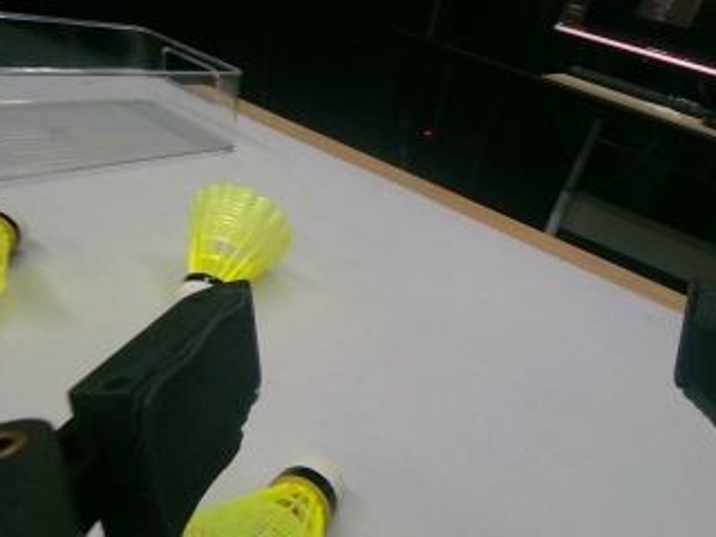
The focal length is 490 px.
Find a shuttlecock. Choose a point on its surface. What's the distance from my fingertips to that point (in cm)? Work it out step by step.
Where the fingertips would meet: pixel (462, 306), depth ≈ 11.2 cm
Shuttlecock: pixel (238, 242), depth ≈ 28.1 cm
Ahead = object depth - fingertip depth = 28.1 - 11.2 = 16.9 cm
Right of the fingertips ≈ -11.6 cm
Down from the fingertips ≈ -2.4 cm
Total distance = √(ahead² + right² + down²) = √(16.9² + (-11.6)² + (-2.4)²) = 20.6 cm
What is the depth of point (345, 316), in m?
0.31
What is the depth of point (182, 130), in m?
0.43
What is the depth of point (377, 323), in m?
0.31
